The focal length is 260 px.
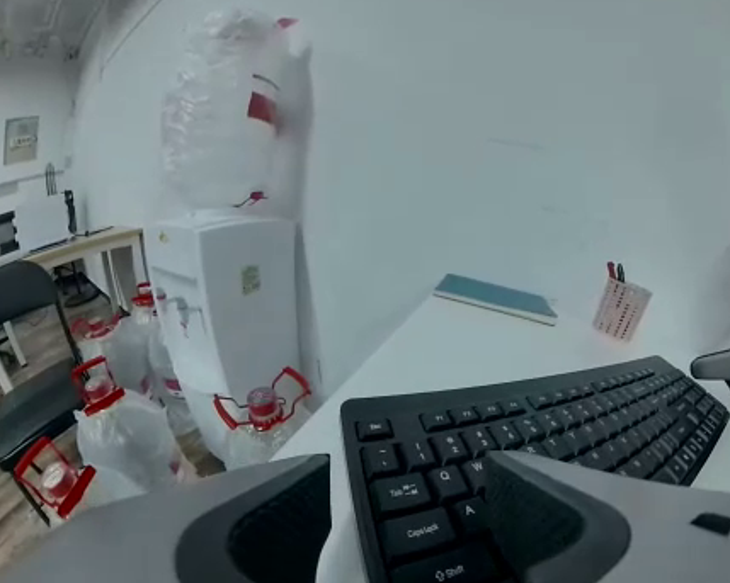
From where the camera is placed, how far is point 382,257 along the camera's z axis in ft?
2.024

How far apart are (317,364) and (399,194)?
56.8 cm

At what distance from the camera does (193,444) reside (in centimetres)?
83.7

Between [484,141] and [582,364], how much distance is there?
45.1cm

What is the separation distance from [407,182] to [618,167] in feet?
1.432

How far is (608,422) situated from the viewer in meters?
0.097

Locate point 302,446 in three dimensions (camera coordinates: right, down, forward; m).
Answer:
(-0.048, 0.106, 0.162)

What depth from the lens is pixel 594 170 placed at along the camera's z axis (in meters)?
0.355

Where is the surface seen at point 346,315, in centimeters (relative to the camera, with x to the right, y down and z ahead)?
(-5.2, 6.5, 71.2)

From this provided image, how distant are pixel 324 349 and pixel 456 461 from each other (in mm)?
716

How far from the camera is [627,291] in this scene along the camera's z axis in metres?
0.286

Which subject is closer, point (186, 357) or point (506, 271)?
point (506, 271)

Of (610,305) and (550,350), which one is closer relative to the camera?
(550,350)

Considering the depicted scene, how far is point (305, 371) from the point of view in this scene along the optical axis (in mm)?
857

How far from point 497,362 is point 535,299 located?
0.877ft

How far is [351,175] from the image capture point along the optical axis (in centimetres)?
60.5

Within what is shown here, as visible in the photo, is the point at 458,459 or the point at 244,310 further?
the point at 244,310

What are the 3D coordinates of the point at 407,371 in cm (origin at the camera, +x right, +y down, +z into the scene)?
(3.8, 7.3, 22.5)

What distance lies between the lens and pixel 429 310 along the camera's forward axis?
363 mm

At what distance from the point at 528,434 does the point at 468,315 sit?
26.8cm

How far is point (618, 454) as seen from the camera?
0.081m

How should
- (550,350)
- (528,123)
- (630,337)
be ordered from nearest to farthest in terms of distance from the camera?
(550,350) → (630,337) → (528,123)

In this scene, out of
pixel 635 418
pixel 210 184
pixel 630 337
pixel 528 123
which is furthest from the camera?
pixel 210 184
